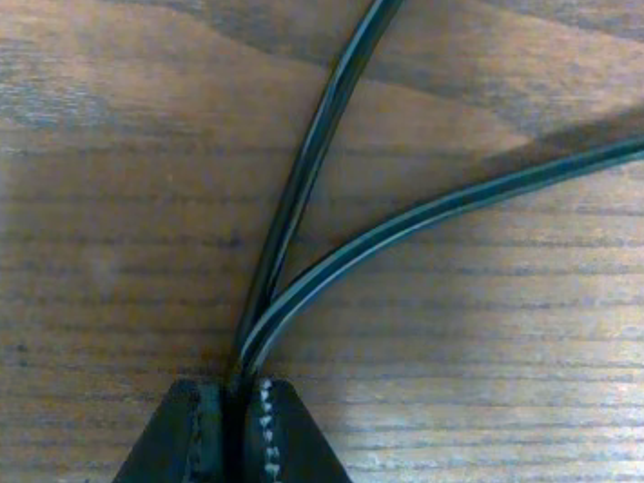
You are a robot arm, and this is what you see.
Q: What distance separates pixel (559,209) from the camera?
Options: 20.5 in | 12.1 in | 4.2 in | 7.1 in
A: 4.2 in
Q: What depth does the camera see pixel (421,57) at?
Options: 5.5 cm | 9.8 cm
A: 9.8 cm
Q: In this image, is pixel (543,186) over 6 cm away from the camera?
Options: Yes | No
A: Yes
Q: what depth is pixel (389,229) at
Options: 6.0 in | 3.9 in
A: 3.9 in
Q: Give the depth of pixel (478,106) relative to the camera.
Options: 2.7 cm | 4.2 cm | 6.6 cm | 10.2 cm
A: 10.2 cm
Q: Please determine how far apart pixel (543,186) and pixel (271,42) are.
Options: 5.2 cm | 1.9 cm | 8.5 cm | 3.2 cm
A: 5.2 cm
